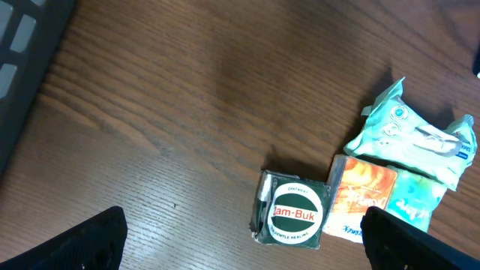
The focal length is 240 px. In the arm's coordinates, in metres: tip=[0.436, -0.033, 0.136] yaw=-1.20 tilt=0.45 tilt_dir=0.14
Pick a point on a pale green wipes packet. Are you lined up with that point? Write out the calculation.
Pale green wipes packet: at (399, 139)
Going straight down, the gripper lands at: (224, 167)
Error right in the image: about 0.151 m
Error up in the image: about 0.029 m
Image right, in the arm's axes = (cos(yaw), sin(yaw)) = (cos(-1.20), sin(-1.20)) = (0.362, -0.932)
Image up, in the arm's axes = (-sin(yaw), cos(yaw)) = (0.932, 0.362)
Move = error right * image right + error up * image up = 0.151 * (0.362, -0.932) + 0.029 * (0.932, 0.362) = (0.082, -0.130) m
New position = tip + move = (0.436, -0.033) + (0.082, -0.130) = (0.518, -0.163) m
Length of the move = sqrt(0.082^2 + (-0.130)^2) = 0.154 m
Lined up (within 0.02 m)? 0.154 >= 0.02, so no
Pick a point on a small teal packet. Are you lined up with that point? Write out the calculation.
Small teal packet: at (417, 191)
Going straight down, the gripper lands at: (224, 167)
Error right in the image: about 0.173 m
Error up in the image: about -0.018 m
Image right, in the arm's axes = (cos(yaw), sin(yaw)) = (cos(-1.20), sin(-1.20)) = (0.362, -0.932)
Image up, in the arm's axes = (-sin(yaw), cos(yaw)) = (0.932, 0.362)
Move = error right * image right + error up * image up = 0.173 * (0.362, -0.932) + (-0.018) * (0.932, 0.362) = (0.046, -0.168) m
New position = tip + move = (0.436, -0.033) + (0.046, -0.168) = (0.482, -0.201) m
Length of the move = sqrt(0.046^2 + (-0.168)^2) = 0.174 m
Lined up (within 0.02 m)? 0.174 >= 0.02, so no
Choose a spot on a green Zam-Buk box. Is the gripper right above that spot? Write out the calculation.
Green Zam-Buk box: at (292, 201)
Going straight down, the gripper lands at: (224, 167)
Error right in the image: about 0.059 m
Error up in the image: about -0.026 m
Image right, in the arm's axes = (cos(yaw), sin(yaw)) = (cos(-1.20), sin(-1.20)) = (0.362, -0.932)
Image up, in the arm's axes = (-sin(yaw), cos(yaw)) = (0.932, 0.362)
Move = error right * image right + error up * image up = 0.059 * (0.362, -0.932) + (-0.026) * (0.932, 0.362) = (-0.003, -0.064) m
New position = tip + move = (0.436, -0.033) + (-0.003, -0.064) = (0.433, -0.097) m
Length of the move = sqrt((-0.003)^2 + (-0.064)^2) = 0.064 m
Lined up (within 0.02 m)? 0.064 >= 0.02, so no
